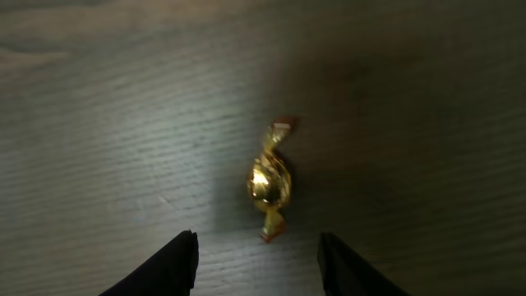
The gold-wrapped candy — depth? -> About 5 inches.
